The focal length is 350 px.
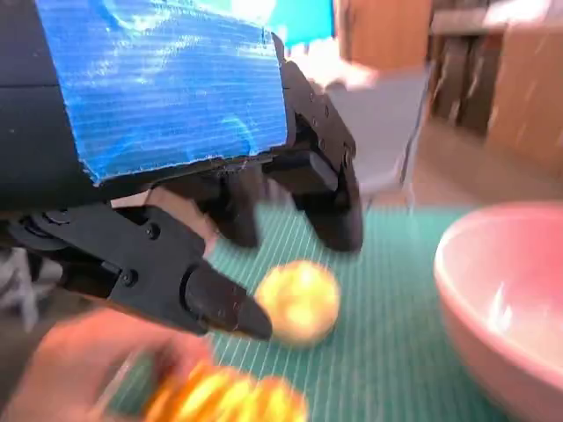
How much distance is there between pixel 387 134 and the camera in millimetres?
1048

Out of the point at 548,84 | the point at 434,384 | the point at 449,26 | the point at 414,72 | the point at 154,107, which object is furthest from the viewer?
the point at 449,26

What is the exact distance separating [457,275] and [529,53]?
7.795ft

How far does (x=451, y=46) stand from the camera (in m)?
2.625

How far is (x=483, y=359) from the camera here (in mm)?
200

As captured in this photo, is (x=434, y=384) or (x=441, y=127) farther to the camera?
(x=441, y=127)

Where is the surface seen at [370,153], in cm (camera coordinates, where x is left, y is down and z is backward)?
(-28.1, -18.6, -107.4)

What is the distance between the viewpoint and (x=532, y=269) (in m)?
0.304

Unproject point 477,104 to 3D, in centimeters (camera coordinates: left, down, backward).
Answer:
(-141.6, -78.5, -246.1)

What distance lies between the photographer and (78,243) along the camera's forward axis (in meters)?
0.070

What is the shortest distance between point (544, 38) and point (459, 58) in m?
0.711

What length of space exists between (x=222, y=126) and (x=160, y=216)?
1.26 inches

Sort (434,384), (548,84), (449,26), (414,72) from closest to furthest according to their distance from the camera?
(434,384)
(414,72)
(548,84)
(449,26)

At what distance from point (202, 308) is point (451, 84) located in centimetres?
311.3

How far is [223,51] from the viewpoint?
70 millimetres

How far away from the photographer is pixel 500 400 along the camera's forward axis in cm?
21.1

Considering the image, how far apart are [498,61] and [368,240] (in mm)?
2429

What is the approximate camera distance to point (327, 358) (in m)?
0.290

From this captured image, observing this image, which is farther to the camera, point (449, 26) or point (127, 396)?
point (449, 26)

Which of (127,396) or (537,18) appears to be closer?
(127,396)

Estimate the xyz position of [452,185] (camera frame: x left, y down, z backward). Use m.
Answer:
(-0.997, -0.162, -1.987)

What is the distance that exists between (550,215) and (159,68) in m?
0.351

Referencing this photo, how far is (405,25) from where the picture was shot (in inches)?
114.67
